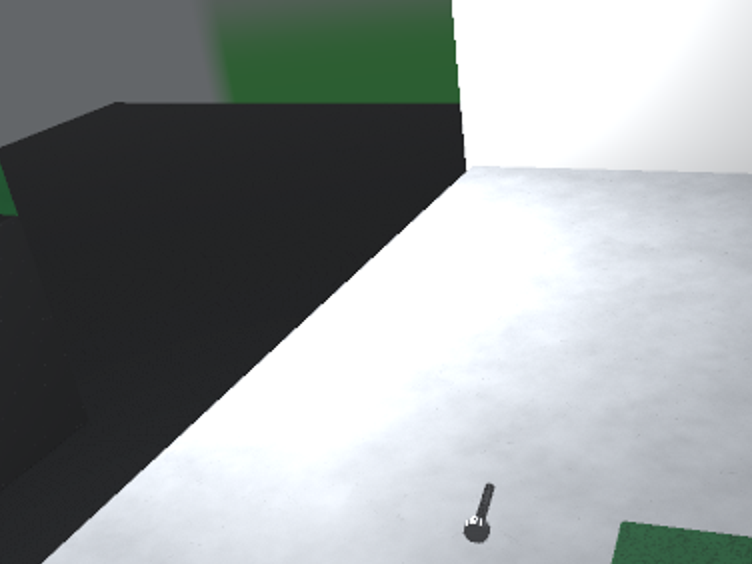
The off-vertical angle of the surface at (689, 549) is 90 deg.
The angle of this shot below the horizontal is 24 deg.
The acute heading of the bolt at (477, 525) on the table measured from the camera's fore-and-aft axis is 20 deg.
